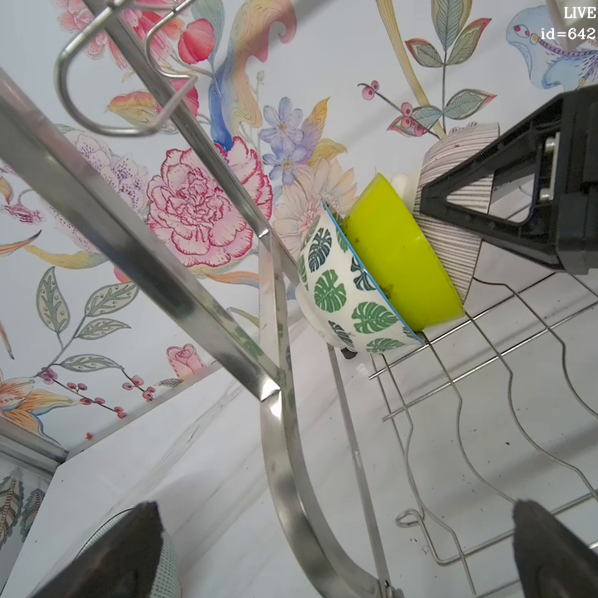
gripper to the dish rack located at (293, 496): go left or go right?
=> left
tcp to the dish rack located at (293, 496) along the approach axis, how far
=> approx. 3 centimetres
